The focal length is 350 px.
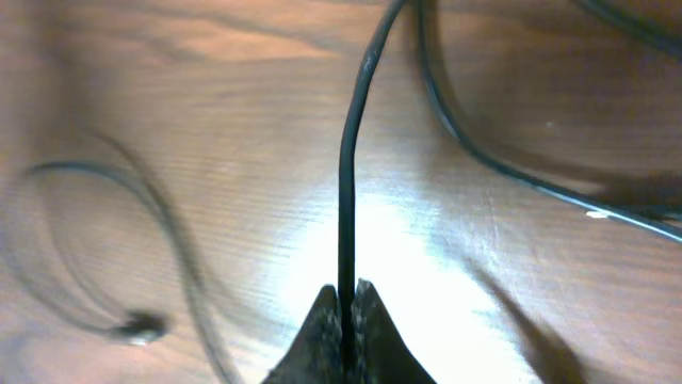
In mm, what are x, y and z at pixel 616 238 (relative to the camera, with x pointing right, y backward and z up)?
(104, -128, -18)

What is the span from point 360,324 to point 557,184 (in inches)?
4.12

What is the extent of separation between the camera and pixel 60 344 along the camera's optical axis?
0.836ft

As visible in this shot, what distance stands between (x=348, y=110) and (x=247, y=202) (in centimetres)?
7.1

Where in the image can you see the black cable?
(346,182)

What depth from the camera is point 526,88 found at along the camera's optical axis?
0.130 metres

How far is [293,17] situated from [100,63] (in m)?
0.126

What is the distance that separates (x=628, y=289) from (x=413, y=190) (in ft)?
0.288

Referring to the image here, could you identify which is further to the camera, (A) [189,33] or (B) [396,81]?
(A) [189,33]

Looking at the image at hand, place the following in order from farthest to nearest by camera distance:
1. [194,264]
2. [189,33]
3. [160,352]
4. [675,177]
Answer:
[160,352] > [194,264] > [189,33] > [675,177]

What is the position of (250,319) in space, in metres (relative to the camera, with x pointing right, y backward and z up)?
(-0.048, -0.191, -0.071)

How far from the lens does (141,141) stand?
0.198m

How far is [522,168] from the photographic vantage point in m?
0.135

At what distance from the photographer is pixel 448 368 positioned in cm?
15.8

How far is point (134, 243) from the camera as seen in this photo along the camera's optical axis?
21.3cm

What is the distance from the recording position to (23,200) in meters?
0.243

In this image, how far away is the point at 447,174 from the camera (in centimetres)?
14.5

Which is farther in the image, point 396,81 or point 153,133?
point 153,133
